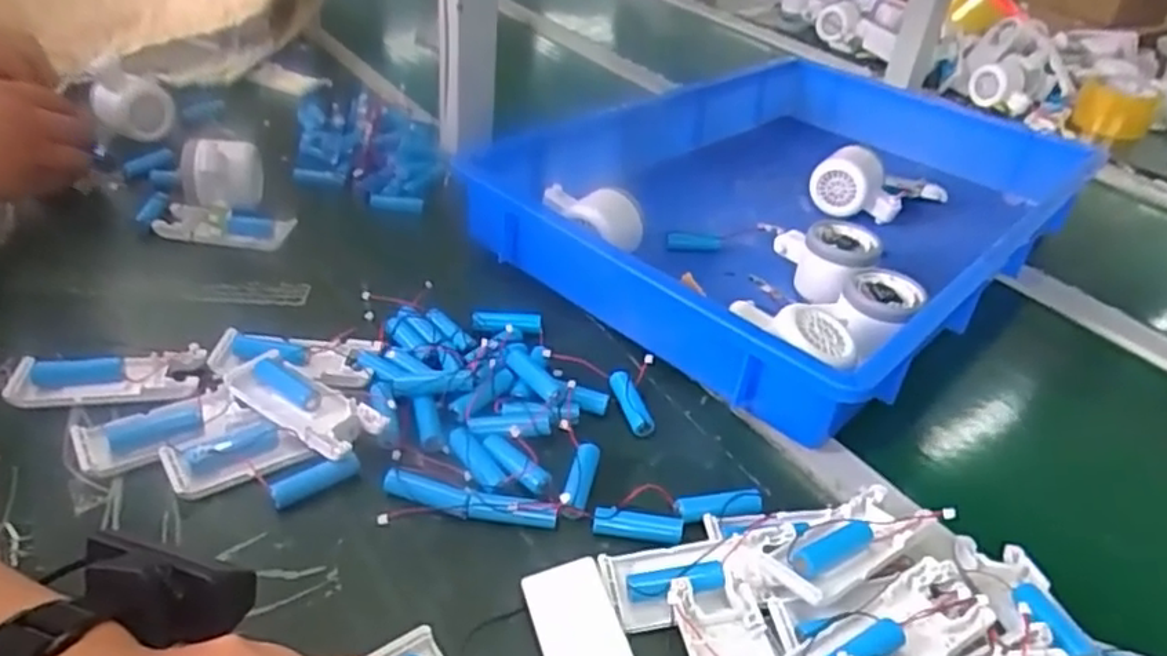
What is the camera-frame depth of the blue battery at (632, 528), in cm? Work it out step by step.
Edges: (592, 519), (682, 533)
Real size parallel to the image plane ≈ 5.1 cm
Apparent size = √((682 − 592)² + (533 − 519)²) = 91 px
Focal length ≈ 790 px
Distance = focal length × real size / apparent size = 790 × 5.1 / 91 = 44.3 cm
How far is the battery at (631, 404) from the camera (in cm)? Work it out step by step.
Edges: (615, 371), (647, 436)
Real size parallel to the image plane ≈ 4.8 cm
Apparent size = √((647 − 615)² + (436 − 371)²) = 72 px
Distance = focal length × real size / apparent size = 790 × 4.8 / 72 = 52.7 cm
